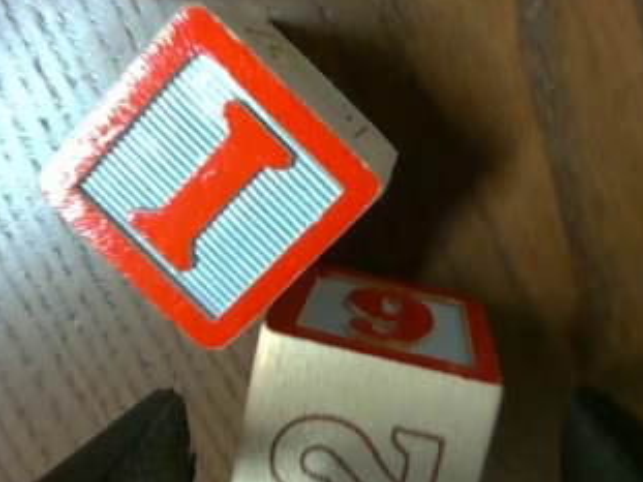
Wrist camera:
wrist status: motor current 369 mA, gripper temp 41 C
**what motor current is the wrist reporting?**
The wrist reports a motor current of 369 mA.

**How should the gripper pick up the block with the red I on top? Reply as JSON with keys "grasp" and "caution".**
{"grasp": "close the jaws on two opposite side faces, aligned with the block's rotation", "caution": "avoid bumping the other block right next to it"}

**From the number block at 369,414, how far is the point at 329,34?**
55 mm

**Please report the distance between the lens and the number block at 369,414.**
80 mm

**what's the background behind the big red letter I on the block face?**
It has thin parallel stripes in a pale blue-grey colour.

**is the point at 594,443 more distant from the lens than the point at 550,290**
No

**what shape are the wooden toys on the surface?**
cubes

